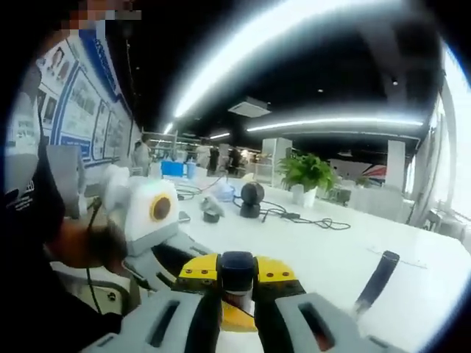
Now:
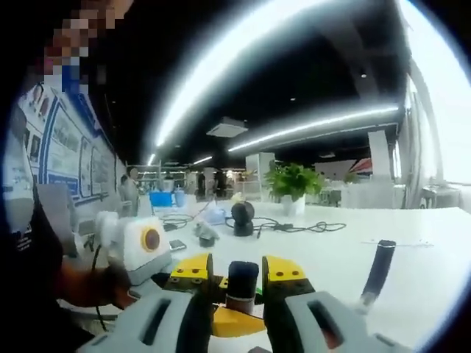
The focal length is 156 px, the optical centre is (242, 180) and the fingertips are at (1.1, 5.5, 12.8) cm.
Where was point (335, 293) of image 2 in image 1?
[328, 295]
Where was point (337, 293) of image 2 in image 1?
[330, 295]
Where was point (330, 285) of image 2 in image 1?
[325, 285]
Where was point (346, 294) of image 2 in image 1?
[340, 297]
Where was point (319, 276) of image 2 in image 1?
[317, 272]
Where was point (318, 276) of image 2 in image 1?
[317, 273]
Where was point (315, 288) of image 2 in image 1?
[306, 290]
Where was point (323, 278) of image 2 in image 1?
[321, 276]
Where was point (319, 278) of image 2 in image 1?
[317, 275]
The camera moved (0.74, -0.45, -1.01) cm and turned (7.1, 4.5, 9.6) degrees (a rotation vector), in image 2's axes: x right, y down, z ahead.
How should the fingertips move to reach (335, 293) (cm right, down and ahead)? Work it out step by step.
Same point in image 1: (328, 295)
Lens distortion: too large to triangulate
Depth ≈ 19.3 cm
Right of the camera ≈ 17.4 cm
Down from the camera ≈ 21.1 cm
From the fingertips = (right, down, depth) - fingertips = (17.4, 21.1, 19.3) - (1.1, 5.5, 12.8) = (16.3, 15.6, 6.5) cm
Is that point where the fingertips would close? no
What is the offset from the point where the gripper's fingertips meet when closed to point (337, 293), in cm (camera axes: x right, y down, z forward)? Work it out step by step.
Same point in image 1: (330, 295)
Lens distortion: too large to triangulate
Depth ≈ 19.2 cm
Right of the camera ≈ 17.7 cm
Down from the camera ≈ 21.2 cm
From the fingertips = (right, down, depth) - fingertips = (17.7, 21.2, 19.2) - (1.1, 5.5, 12.8) = (16.6, 15.7, 6.4) cm
Is that point where the fingertips would close? no
